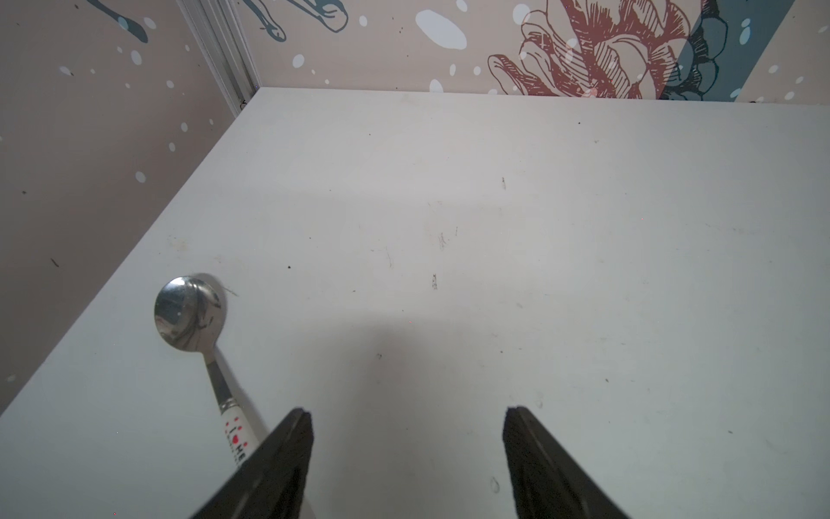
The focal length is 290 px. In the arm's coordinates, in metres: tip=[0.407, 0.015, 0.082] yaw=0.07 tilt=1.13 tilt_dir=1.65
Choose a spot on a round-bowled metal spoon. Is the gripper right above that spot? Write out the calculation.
Round-bowled metal spoon: at (188, 314)
Spot straight below the gripper: (414, 447)
Offset right in the image ~ -0.141 m
Offset up in the image ~ 0.066 m
Image right, in the arm's axes = (cos(yaw), sin(yaw)) = (cos(0.07), sin(0.07)) = (0.998, 0.070)
Image up, in the arm's axes = (-sin(yaw), cos(yaw)) = (-0.070, 0.998)
Move = offset right * image right + offset up * image up = -0.141 * (0.998, 0.070) + 0.066 * (-0.070, 0.998) = (-0.145, 0.056) m
New position = tip + move = (0.407, 0.015) + (-0.145, 0.056) = (0.262, 0.071) m
Length of the move = sqrt((-0.145)**2 + 0.056**2) = 0.155 m
Lined up (within 0.02 m)? 0.155 >= 0.02, so no
